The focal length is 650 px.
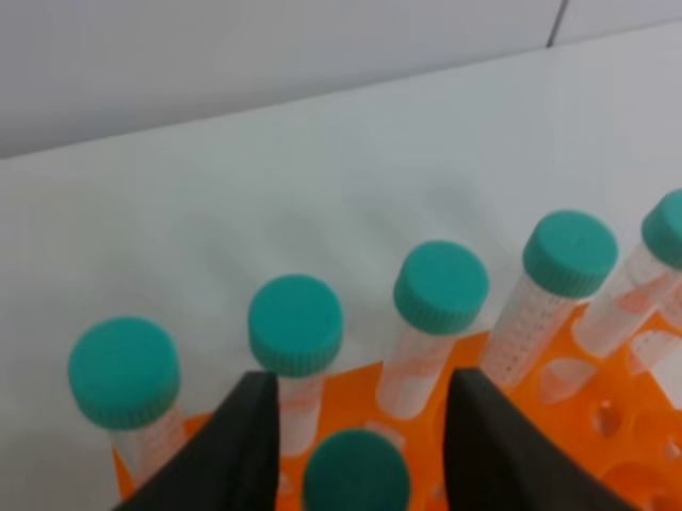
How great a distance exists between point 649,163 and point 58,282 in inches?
11.63

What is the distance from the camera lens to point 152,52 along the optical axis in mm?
301

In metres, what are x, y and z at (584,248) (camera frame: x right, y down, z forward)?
(0.057, -0.001, 0.152)

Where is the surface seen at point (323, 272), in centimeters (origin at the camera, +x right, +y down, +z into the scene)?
(-0.7, 0.9, 28.4)

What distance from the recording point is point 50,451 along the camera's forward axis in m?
0.23

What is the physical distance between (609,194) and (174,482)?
299mm

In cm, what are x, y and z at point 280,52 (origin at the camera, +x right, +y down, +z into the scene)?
(-3.0, -10.1, 33.0)

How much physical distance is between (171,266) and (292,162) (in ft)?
0.27

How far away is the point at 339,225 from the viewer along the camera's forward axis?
0.30 metres

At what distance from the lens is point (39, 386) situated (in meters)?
0.24

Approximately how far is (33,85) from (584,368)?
10.00 inches

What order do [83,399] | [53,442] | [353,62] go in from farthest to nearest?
[353,62] > [53,442] > [83,399]

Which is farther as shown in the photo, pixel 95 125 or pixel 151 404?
pixel 95 125

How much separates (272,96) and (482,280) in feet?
0.77

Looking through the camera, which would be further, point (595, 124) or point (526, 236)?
point (595, 124)

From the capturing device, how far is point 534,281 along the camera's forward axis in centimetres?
15.8

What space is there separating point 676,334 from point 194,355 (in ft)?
0.58

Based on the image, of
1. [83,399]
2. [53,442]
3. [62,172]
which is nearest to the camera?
[83,399]

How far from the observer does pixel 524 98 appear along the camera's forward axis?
369mm

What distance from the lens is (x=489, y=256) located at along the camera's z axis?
0.30m

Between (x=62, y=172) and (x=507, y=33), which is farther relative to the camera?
(x=507, y=33)

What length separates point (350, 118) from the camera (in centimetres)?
34.5

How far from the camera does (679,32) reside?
42.4 centimetres
